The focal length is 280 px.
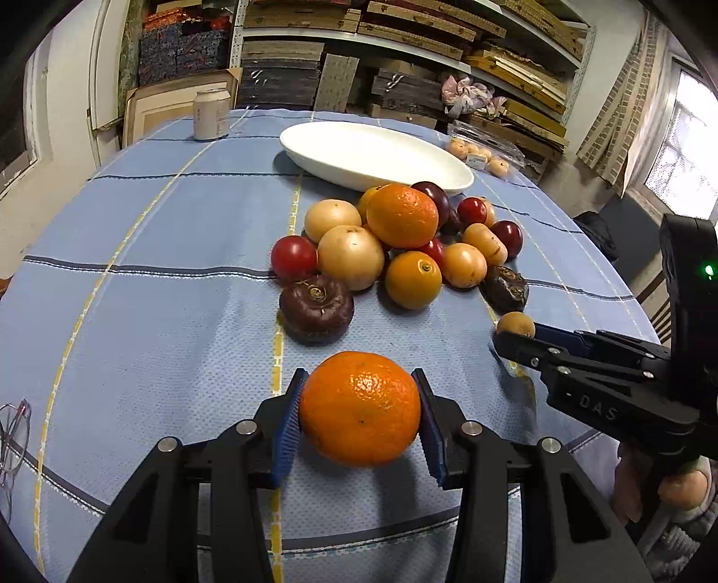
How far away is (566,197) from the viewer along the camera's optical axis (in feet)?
4.25

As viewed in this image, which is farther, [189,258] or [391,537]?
[189,258]

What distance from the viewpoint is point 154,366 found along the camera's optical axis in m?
0.12

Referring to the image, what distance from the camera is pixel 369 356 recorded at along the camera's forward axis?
0.10 metres

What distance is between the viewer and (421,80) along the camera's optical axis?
3.345 feet

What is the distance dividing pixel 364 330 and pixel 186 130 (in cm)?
53.0

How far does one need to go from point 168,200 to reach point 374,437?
0.941ft

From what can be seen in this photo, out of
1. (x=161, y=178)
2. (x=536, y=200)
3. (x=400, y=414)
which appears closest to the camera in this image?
(x=400, y=414)

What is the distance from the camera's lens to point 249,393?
5.01 inches

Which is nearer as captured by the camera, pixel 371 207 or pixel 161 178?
pixel 371 207

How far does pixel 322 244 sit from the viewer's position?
0.17 metres

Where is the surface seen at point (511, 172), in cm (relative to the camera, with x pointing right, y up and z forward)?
(33.3, 29.3, 49.3)

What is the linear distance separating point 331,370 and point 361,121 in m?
0.63

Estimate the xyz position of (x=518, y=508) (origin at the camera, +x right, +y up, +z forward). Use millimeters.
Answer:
(88, -114, 104)

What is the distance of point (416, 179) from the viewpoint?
0.33 meters

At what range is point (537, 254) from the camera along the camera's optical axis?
29.4 centimetres

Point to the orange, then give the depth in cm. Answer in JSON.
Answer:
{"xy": [361, 408], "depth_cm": 8.5}

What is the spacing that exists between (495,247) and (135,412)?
0.28 m
